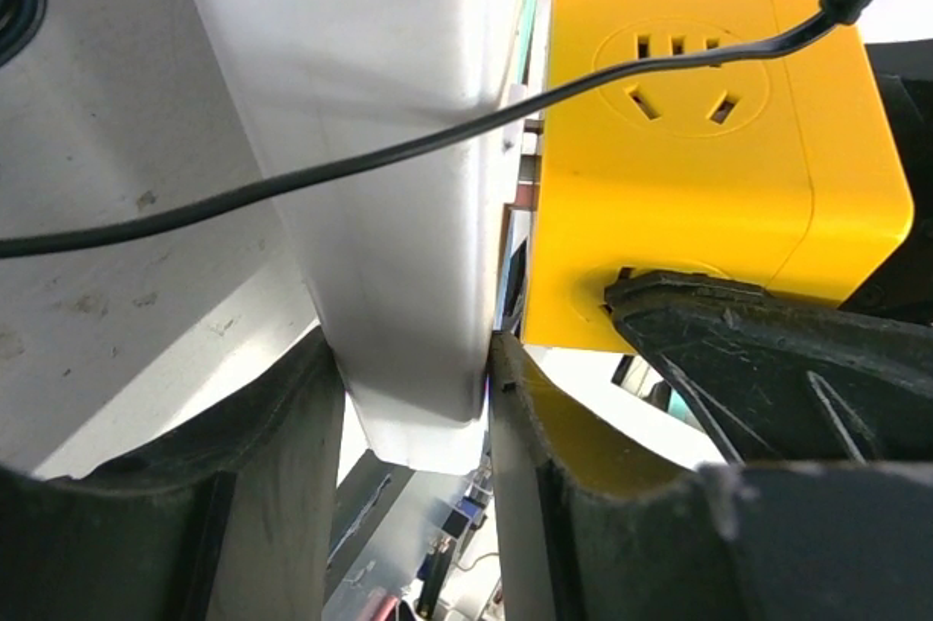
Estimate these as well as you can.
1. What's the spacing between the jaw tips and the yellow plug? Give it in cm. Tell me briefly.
Close to 7.4 cm.
